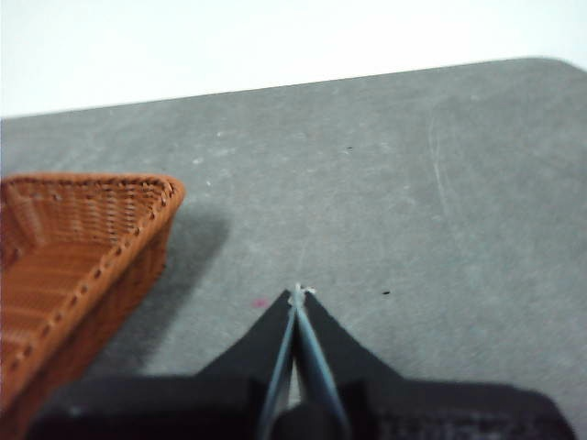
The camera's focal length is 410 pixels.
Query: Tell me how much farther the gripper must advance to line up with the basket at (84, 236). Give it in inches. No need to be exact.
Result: 9
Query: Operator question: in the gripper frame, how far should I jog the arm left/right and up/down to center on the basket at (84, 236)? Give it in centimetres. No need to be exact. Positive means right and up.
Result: (-19, -7)
